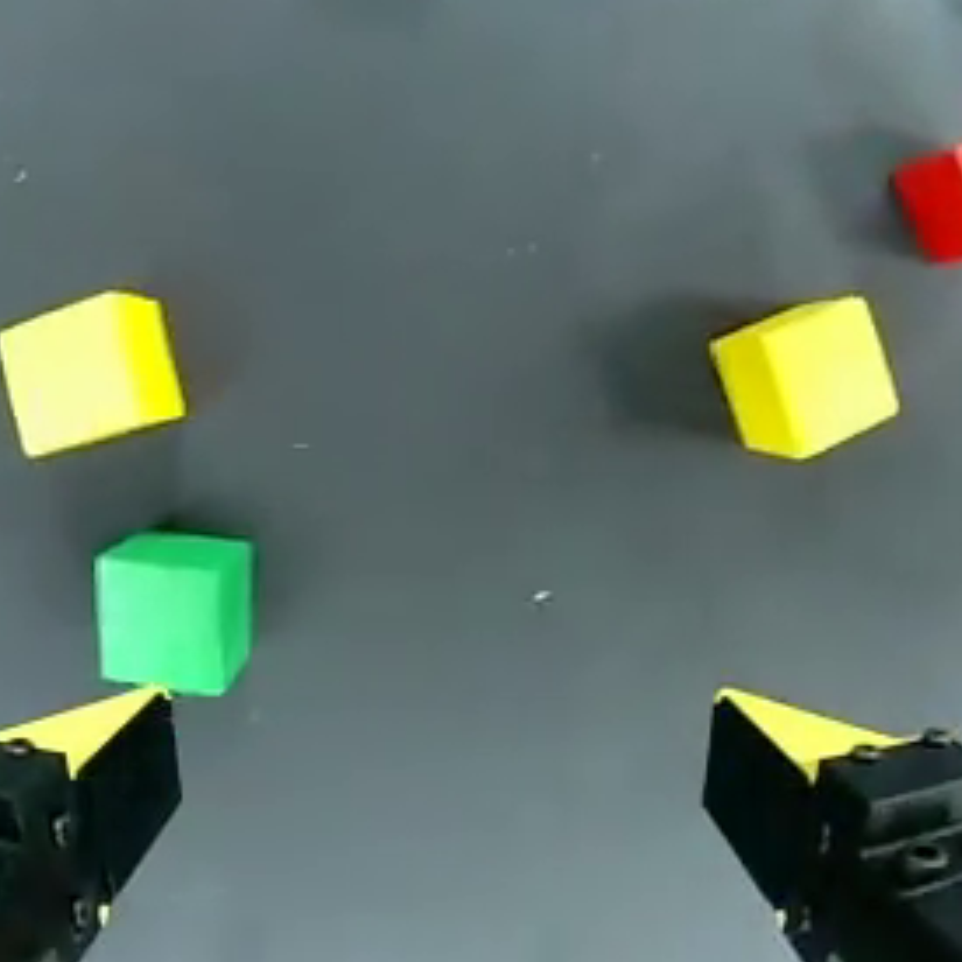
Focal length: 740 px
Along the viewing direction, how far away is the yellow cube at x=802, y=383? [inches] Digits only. 5.9
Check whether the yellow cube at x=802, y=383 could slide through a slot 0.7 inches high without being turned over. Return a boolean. false
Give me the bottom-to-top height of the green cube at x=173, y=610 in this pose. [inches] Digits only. 1.1
